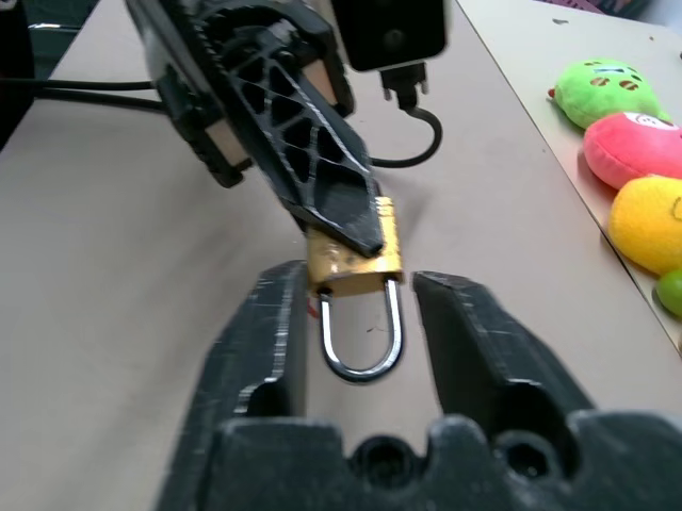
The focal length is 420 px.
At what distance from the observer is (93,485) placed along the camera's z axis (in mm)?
145

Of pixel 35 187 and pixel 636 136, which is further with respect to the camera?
pixel 636 136

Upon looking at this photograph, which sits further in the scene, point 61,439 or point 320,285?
point 61,439

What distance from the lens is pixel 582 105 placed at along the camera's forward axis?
1.187 feet

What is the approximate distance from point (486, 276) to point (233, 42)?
0.184m

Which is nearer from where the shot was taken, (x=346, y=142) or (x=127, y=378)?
(x=346, y=142)

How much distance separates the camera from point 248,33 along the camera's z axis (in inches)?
5.42

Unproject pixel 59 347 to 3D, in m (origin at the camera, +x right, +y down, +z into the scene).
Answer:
(-0.112, 0.038, 0.169)

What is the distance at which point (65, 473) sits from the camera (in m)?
0.145

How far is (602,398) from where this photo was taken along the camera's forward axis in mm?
216

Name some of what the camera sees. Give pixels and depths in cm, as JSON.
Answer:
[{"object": "brass padlock", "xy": [355, 261], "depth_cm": 10.6}]

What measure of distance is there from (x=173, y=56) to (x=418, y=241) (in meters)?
0.169

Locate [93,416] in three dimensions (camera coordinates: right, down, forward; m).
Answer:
(-0.092, 0.062, 0.157)

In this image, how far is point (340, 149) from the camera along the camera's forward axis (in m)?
0.113

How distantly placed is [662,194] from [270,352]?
0.298 metres

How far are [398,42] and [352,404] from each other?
5.97 inches

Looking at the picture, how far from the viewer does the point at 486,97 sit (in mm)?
380

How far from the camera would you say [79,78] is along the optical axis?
0.274 m
